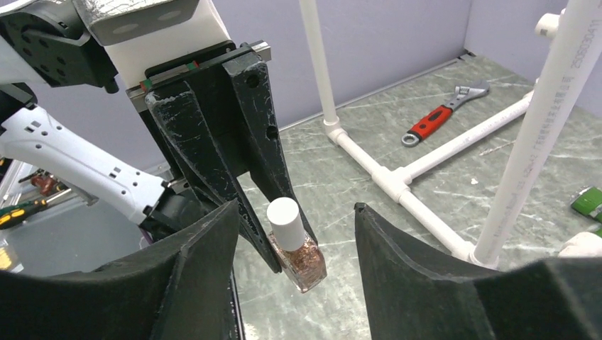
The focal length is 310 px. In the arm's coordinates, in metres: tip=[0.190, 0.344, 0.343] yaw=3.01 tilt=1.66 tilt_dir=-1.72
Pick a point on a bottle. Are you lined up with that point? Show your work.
Bottle: pixel (293, 244)
Spot straight below the gripper: (297, 214)
Gap right in the picture ~ -0.006 m
Gap up in the picture ~ -0.006 m
Picture right, in the arm's axes = (cos(yaw), sin(yaw)) = (cos(3.01), sin(3.01)) = (-0.991, 0.131)
Picture up, in the arm's axes = (-sin(yaw), cos(yaw)) = (-0.131, -0.991)
Move = gap right * picture right + gap up * picture up = -0.006 * (-0.991, 0.131) + (-0.006) * (-0.131, -0.991) = (0.007, 0.005) m
Goal = tip + move = (0.190, 0.344) + (0.007, 0.005) = (0.197, 0.349) m
Distance to move = sqrt(0.007**2 + 0.005**2) = 0.009 m
Lined up (within 0.02 m)? 0.009 < 0.02, so yes
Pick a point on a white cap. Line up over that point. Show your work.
White cap: pixel (282, 208)
Spot straight below the gripper: (297, 214)
Gap right in the picture ~ -0.006 m
Gap up in the picture ~ 0.000 m
Picture right, in the arm's axes = (cos(yaw), sin(yaw)) = (cos(3.01), sin(3.01)) = (-0.991, 0.131)
Picture up, in the arm's axes = (-sin(yaw), cos(yaw)) = (-0.131, -0.991)
Move = gap right * picture right + gap up * picture up = -0.006 * (-0.991, 0.131) + 0.000 * (-0.131, -0.991) = (0.006, -0.001) m
Goal = tip + move = (0.190, 0.344) + (0.006, -0.001) = (0.196, 0.343) m
Distance to move = sqrt(0.006**2 + (-0.001)**2) = 0.006 m
Lined up already (within 0.02 m)? 0.006 < 0.02, so yes
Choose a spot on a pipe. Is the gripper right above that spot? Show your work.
Pipe: pixel (576, 49)
Spot straight below the gripper: (297, 214)
Gap right in the picture ~ 0.172 m
Gap up in the picture ~ 0.087 m
Picture right, in the arm's axes = (cos(yaw), sin(yaw)) = (cos(3.01), sin(3.01)) = (-0.991, 0.131)
Picture up, in the arm's axes = (-sin(yaw), cos(yaw)) = (-0.131, -0.991)
Move = gap right * picture right + gap up * picture up = 0.172 * (-0.991, 0.131) + 0.087 * (-0.131, -0.991) = (-0.182, -0.064) m
Goal = tip + move = (0.190, 0.344) + (-0.182, -0.064) = (0.008, 0.280) m
Distance to move = sqrt((-0.182)**2 + (-0.064)**2) = 0.193 m
Lined up (within 0.02 m)? 0.193 >= 0.02, so no
